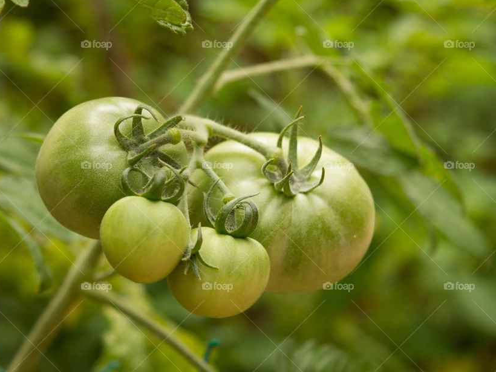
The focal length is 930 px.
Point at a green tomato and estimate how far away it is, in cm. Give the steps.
Pixel: (300, 218)
Edges: (211, 149), (360, 258)
Span in pixels = sqrt((360 - 211)^2 + (258 - 149)^2) = 185 px
Actual span: about 6.9 cm
Depth = focal length * actual span / span in pixels = 930 * 6.9 / 185 = 34.7 cm
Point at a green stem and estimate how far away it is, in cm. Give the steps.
Pixel: (273, 68)
Edges: (218, 80), (346, 60)
Span in pixels = sqrt((346 - 218)^2 + (80 - 60)^2) = 130 px
Actual span: about 6.5 cm
Depth = focal length * actual span / span in pixels = 930 * 6.5 / 130 = 46.5 cm
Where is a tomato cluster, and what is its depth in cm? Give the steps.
Pixel: (239, 225)
Edges: (36, 165), (368, 245)
Span in pixels = sqrt((368 - 36)^2 + (245 - 165)^2) = 342 px
Actual span: about 12.0 cm
Depth = focal length * actual span / span in pixels = 930 * 12.0 / 342 = 32.6 cm
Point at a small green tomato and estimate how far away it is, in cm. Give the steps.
Pixel: (223, 279)
Edges: (177, 300), (265, 251)
Span in pixels = sqrt((265 - 177)^2 + (300 - 251)^2) = 101 px
Actual span: about 3.4 cm
Depth = focal length * actual span / span in pixels = 930 * 3.4 / 101 = 31.3 cm
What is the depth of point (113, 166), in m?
0.324
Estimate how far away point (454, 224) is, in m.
0.469
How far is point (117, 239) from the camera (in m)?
0.304
